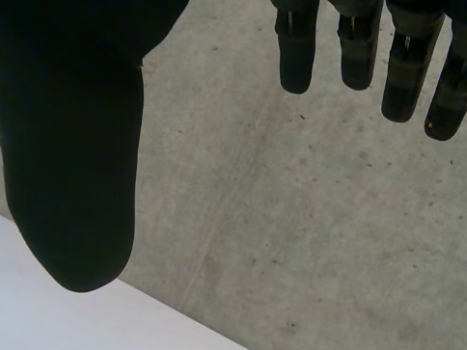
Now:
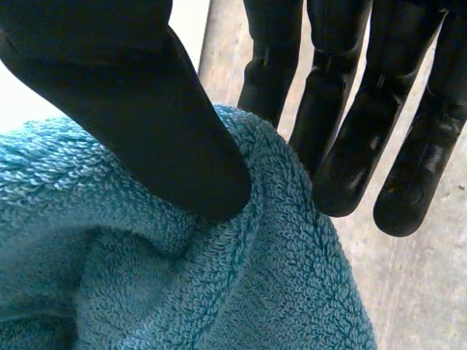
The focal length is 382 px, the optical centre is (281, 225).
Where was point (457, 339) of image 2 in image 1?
[268, 249]
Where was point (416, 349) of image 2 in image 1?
[232, 253]
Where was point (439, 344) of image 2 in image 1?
[252, 251]
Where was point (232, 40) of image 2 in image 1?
out of view
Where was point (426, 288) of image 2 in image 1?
[253, 201]
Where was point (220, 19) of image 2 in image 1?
out of view
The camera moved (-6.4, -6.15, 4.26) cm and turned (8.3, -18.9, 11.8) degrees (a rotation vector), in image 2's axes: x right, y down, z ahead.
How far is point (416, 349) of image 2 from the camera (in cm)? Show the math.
Same point in image 1: (232, 253)
Lens distortion: small
With the camera's turn undone = (232, 253) rotated by (-8.3, 18.9, -11.8) degrees = (372, 307)
Disparity in x = 372 - 416 = -44 px
Pixels from centre = 372 - 281 = 91 px
Depth = (focal length × move right - pixels from centre × move ahead) / disparity = (382 × (-6.4) - 91 × 4.26) / (-44) = (-2444.8 - 387.66) / (-44) = -2832.46 / (-44) = 64.4 cm
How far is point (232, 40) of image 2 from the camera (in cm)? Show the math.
Same point in image 1: out of view, so can't triangulate
Estimated depth ≈ 90.3 cm
